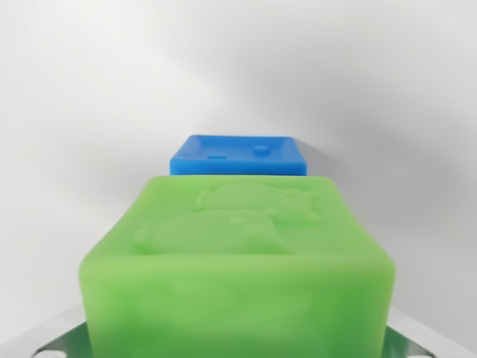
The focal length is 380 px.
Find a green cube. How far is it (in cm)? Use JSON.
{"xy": [219, 266], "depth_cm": 6.8}
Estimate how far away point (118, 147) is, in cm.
19.7
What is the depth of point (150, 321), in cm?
7.2
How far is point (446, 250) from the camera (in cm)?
21.2
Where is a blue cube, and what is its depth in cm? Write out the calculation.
Position in the image: (204, 154)
Edges: (174, 155), (301, 155)
Apparent size = 301 − 174 = 127 px
Physical size ≈ 5.4 cm
Depth = focal length × physical size / apparent size = 380 × 5.4 / 127 = 16.2 cm
